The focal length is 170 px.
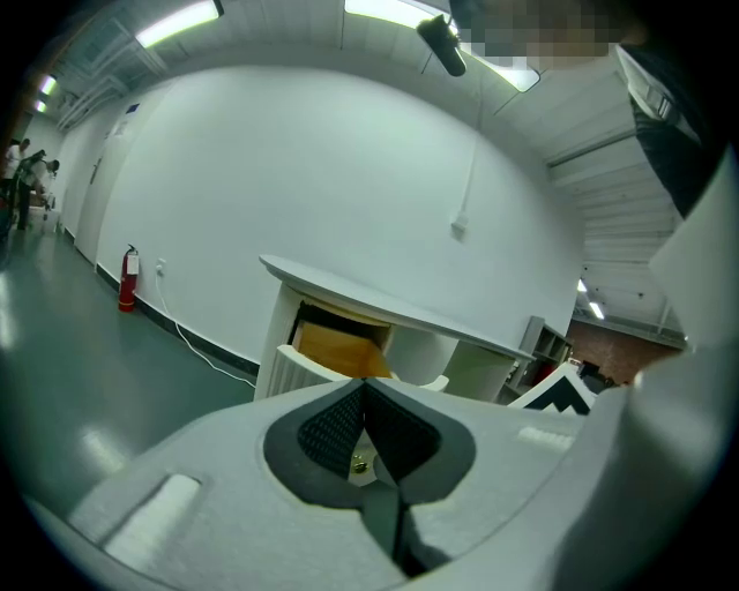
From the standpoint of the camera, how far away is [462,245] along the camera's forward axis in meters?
0.983

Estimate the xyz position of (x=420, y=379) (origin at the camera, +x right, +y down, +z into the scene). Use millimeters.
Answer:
(353, 573, 1069)

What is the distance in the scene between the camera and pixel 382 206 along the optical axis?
0.895 m

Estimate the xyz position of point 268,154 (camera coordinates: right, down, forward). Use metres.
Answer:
(-0.581, -0.818, 0.774)

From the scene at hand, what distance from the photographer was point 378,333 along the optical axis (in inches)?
19.57

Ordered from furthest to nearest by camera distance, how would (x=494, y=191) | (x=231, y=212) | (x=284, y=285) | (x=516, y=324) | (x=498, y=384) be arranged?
(x=516, y=324), (x=494, y=191), (x=231, y=212), (x=498, y=384), (x=284, y=285)

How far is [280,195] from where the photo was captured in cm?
81.8

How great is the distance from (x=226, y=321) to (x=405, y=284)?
106.9cm

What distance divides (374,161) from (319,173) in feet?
1.062

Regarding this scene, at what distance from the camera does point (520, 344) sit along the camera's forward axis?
1185 mm

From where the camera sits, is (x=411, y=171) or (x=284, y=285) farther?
(x=411, y=171)

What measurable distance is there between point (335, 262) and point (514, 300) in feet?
4.353

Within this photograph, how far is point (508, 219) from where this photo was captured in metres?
1.017

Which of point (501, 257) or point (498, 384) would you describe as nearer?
point (498, 384)

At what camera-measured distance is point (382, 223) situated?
0.906m

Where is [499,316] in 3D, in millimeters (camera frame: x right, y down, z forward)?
(961, 171, 1095)

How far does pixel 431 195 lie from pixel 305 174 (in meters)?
0.730

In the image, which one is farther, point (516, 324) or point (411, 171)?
point (516, 324)

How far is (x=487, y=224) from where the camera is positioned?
0.994 metres

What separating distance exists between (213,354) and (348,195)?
1277 mm

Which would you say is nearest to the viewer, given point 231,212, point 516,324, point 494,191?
point 231,212

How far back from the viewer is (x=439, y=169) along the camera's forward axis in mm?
908

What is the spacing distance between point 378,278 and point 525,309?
50.33 inches
